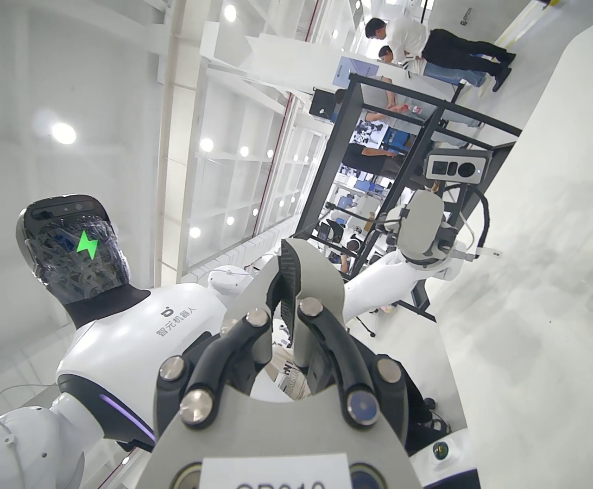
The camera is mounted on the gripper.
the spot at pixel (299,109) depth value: 611.1 cm
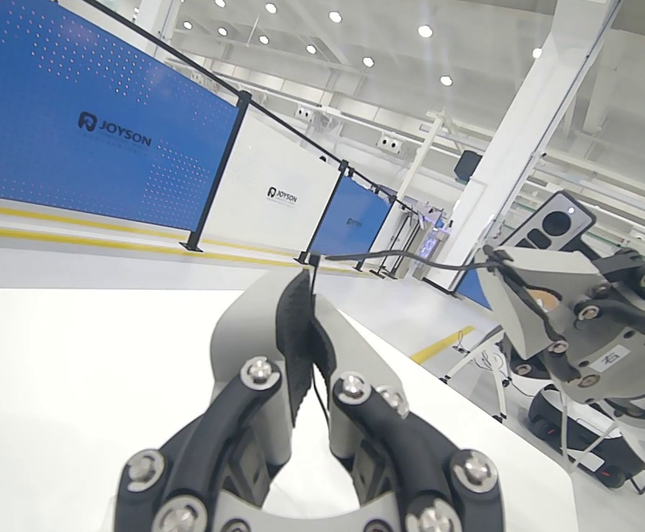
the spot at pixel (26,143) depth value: 154.6 cm
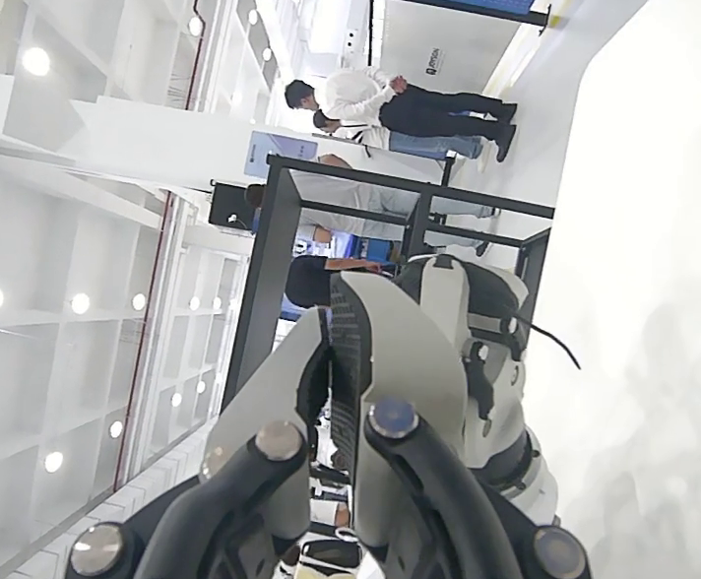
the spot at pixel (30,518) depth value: 557.9 cm
